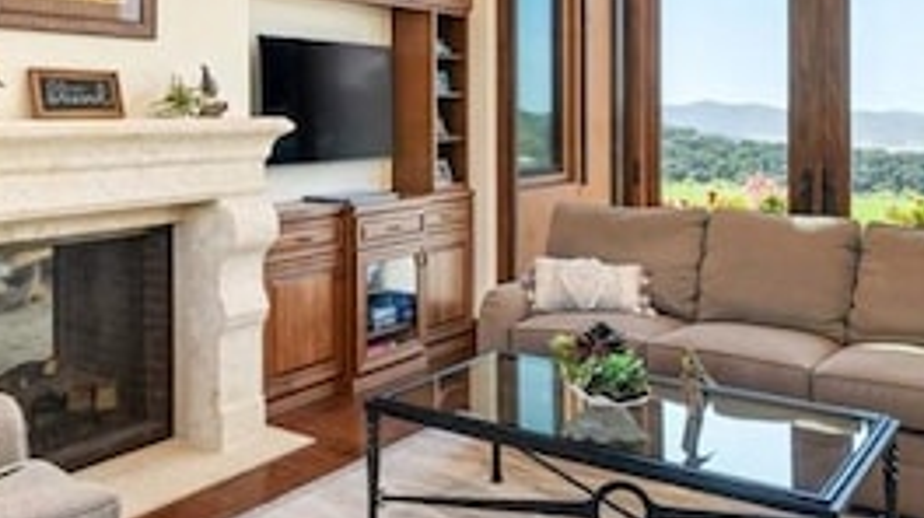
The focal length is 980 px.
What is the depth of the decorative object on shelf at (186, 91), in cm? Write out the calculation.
Edges: (153, 103), (229, 103)
Real span ≈ 30.3 cm
Span in the image = 229 - 153 = 76 px
Depth = focal length × real span / span in the image = 980 × 30.3 / 76 = 390.7 cm
